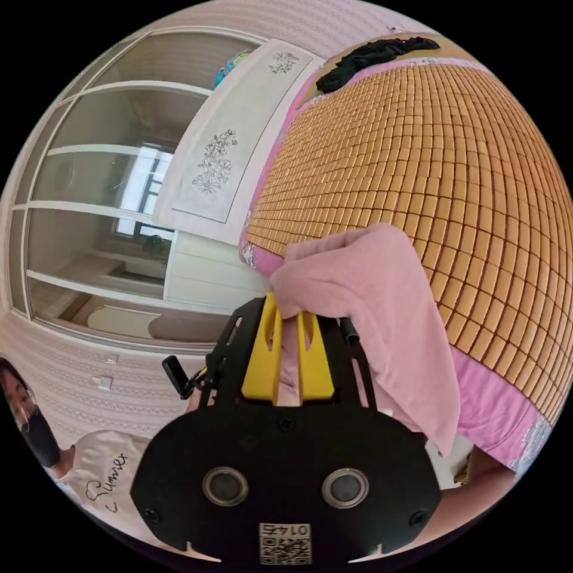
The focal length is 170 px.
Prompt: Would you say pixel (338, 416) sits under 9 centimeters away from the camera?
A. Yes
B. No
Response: A

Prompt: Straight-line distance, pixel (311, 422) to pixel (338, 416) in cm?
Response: 0.9 centimeters

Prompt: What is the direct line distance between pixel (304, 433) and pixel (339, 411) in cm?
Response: 1.4 centimeters

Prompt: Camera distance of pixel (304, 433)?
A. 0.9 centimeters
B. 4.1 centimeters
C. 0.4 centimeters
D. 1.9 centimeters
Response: B

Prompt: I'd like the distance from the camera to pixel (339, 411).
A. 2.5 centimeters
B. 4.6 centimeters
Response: B

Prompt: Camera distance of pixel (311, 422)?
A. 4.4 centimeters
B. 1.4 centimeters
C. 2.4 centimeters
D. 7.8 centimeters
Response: A

